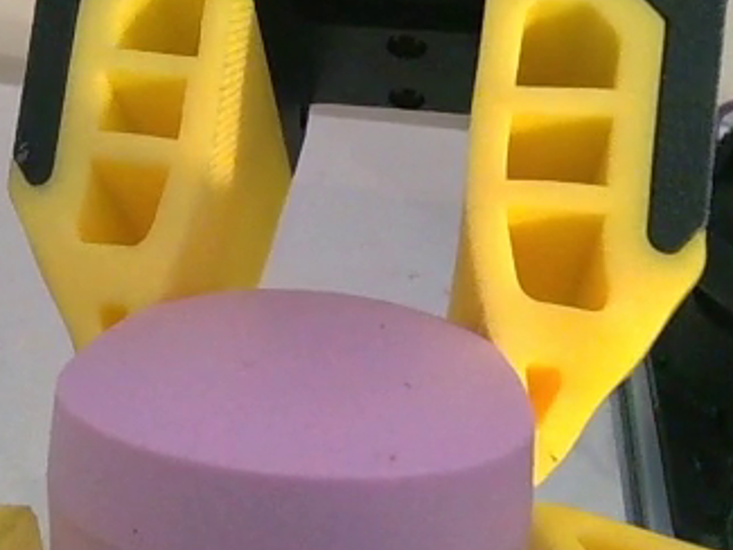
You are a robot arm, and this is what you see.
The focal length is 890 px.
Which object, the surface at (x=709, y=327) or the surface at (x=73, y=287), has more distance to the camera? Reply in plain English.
In this photo, of the surface at (x=709, y=327) and the surface at (x=73, y=287), the more distant one is the surface at (x=709, y=327).
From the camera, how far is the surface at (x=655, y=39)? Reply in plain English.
The surface at (x=655, y=39) is at a depth of 3.9 inches.
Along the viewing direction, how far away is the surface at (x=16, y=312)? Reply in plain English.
The camera depth at the surface at (x=16, y=312) is 20.1 inches.
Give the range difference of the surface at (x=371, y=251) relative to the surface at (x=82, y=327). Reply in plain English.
Compared with the surface at (x=82, y=327), the surface at (x=371, y=251) is farther from the lens by 18.7 inches.
